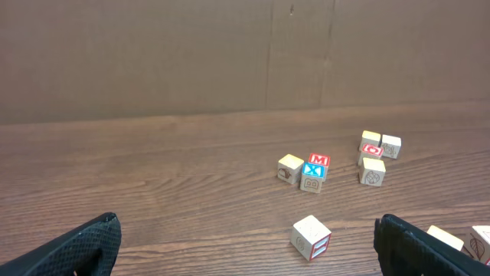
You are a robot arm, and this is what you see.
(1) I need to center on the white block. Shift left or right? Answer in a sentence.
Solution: I'm going with right.
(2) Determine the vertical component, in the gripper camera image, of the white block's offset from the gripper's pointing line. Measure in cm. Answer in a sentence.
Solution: It's 13.8 cm down.
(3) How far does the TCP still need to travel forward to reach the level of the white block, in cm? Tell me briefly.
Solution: Approximately 12.2 cm.
